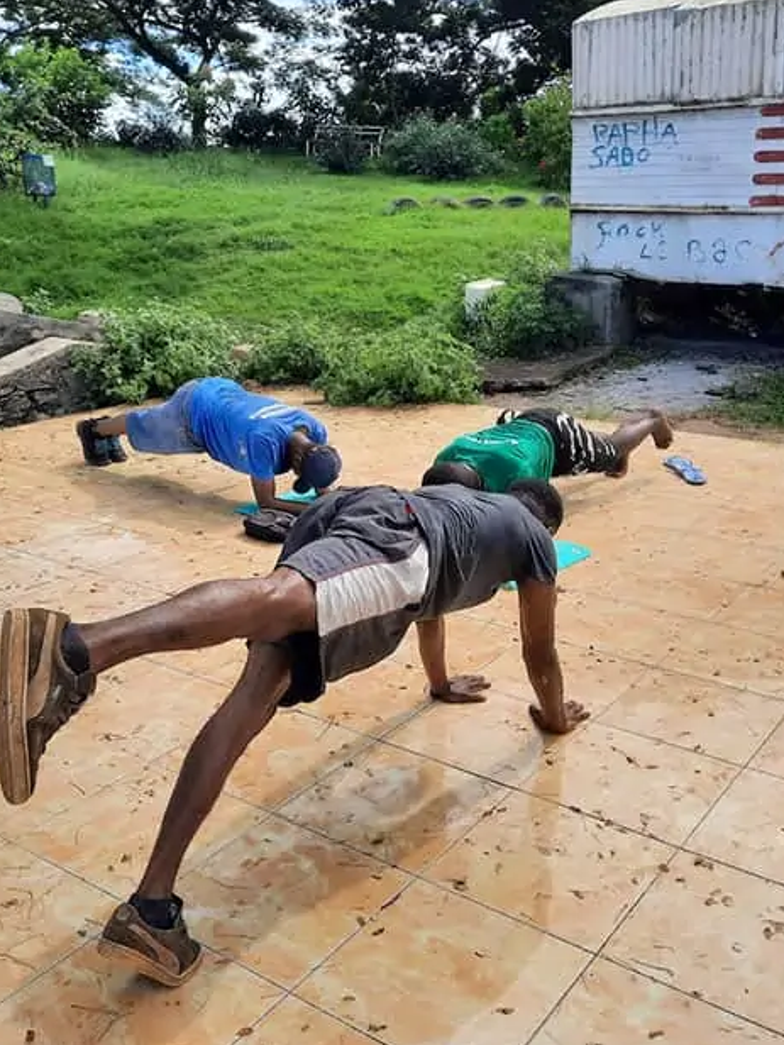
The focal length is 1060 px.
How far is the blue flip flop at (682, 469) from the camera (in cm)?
679.3
